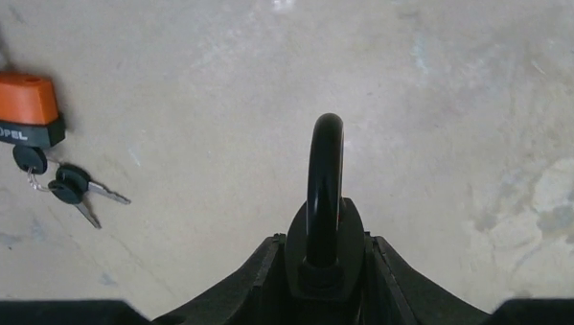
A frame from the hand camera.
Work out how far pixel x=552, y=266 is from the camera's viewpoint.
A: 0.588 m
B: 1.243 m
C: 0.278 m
C: 0.278 m
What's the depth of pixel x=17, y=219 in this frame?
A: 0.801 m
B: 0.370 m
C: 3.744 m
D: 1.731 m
B: 0.370 m
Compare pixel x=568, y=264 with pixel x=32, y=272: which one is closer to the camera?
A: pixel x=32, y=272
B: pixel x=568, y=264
B: pixel x=568, y=264
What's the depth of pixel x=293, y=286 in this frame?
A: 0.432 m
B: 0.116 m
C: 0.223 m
B: 0.116 m
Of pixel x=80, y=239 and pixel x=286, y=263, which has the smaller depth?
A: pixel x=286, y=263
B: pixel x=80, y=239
A: pixel x=286, y=263
